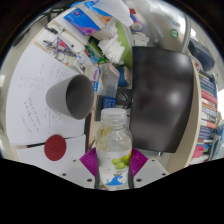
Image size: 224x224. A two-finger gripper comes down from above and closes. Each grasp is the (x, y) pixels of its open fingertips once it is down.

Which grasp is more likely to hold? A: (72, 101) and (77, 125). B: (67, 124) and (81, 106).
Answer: A

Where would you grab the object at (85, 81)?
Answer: [[65, 120], [66, 72]]

